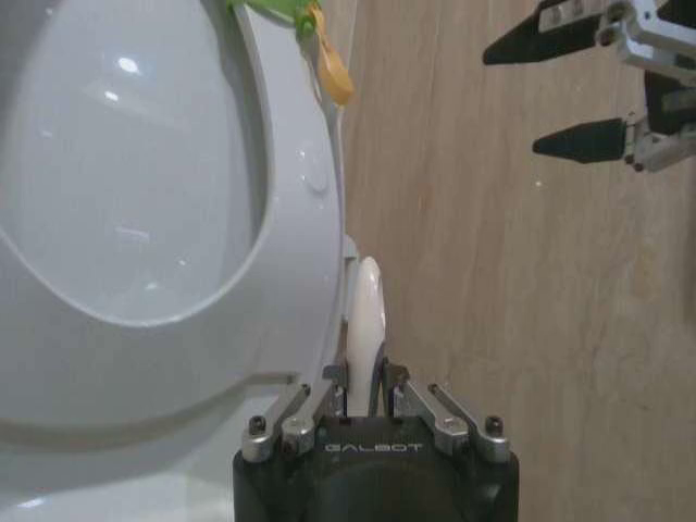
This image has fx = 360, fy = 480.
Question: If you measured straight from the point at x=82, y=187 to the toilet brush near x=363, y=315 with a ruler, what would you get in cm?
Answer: About 26.3 centimetres.

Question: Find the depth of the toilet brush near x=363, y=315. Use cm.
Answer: About 18.4 centimetres.

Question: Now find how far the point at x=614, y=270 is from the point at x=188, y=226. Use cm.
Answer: About 53.5 centimetres.

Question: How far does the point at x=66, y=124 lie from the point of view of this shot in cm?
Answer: About 29.1 centimetres.

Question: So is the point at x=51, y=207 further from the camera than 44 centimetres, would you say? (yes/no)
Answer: No.

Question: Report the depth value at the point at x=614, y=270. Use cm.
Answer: About 47.4 centimetres.

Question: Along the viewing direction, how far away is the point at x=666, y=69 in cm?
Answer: About 16.6 centimetres.

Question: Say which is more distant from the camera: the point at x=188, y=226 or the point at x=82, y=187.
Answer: The point at x=188, y=226.

